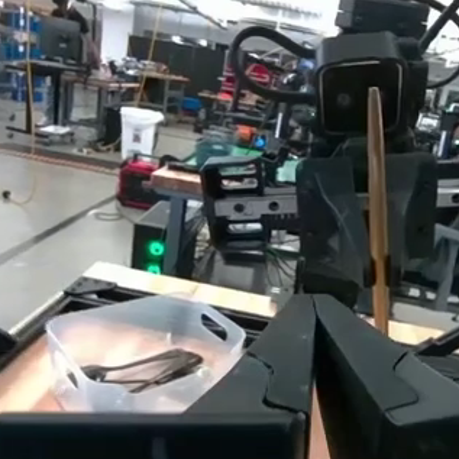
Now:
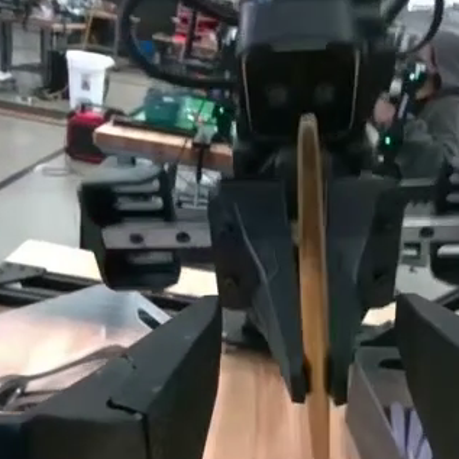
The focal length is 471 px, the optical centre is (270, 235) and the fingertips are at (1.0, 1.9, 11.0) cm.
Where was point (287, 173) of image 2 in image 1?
[353, 152]
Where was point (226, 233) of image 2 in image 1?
[309, 195]
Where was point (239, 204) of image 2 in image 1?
[319, 173]
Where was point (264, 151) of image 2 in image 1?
[333, 142]
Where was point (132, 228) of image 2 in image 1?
[236, 200]
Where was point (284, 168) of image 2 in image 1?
[350, 149]
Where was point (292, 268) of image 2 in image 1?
[359, 213]
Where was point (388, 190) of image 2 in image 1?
[427, 162]
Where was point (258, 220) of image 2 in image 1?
[333, 183]
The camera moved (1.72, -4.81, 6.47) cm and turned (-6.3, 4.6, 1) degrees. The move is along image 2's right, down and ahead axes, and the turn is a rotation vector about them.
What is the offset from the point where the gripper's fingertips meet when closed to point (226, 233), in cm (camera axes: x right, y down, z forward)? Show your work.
Match in image 1: (309, 195)
Lens distortion: small
With the camera's turn undone = (309, 195) rotated by (6.3, -4.6, -1) degrees = (270, 142)
Shift in y = 142 - 233 = -91 px
Pixels from centre = 142 - 235 = -93 px
Depth = (focal length × move down - pixels from centre × move ahead) / shift = (471 × (-4.81) - (-93) × 6.47) / (-91) = (-2265.51 - (-601.71)) / (-91) = -1663.8 / (-91) = 18.3 cm
Right of the camera = (x - centre x) × depth / focal length = (226 - 270) × 18.3 / 471 = -1.7 cm
Down from the camera = (y - centre y) × depth / focal length = (233 - 235) × 18.3 / 471 = -0.1 cm
From the fingertips = (right, down, depth) - fingertips = (-1.7, -0.1, 18.3) - (1.0, 1.9, 11.0) = (-2.7, -2.0, 7.3) cm
Is that point where the fingertips would close? no
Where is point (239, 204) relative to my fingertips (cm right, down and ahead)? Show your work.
Match in image 1: (319, 173)
Lens distortion: small
With the camera's turn undone = (319, 173) rotated by (6.3, -4.6, -1) degrees = (280, 119)
Shift in y = 119 - 204 = -85 px
Pixels from centre = 119 - 235 = -116 px
Depth = (focal length × move down - pixels from centre × move ahead) / shift = (471 × (-4.81) - (-116) × 6.47) / (-85) = (-2265.51 - (-750.52)) / (-85) = -1514.99 / (-85) = 17.8 cm
Right of the camera = (x - centre x) × depth / focal length = (239 - 270) × 17.8 / 471 = -1.2 cm
Down from the camera = (y - centre y) × depth / focal length = (204 - 235) × 17.8 / 471 = -1.2 cm
From the fingertips = (right, down, depth) - fingertips = (-1.2, -1.2, 17.8) - (1.0, 1.9, 11.0) = (-2.2, -3.1, 6.8) cm
Is that point where the fingertips would close? no
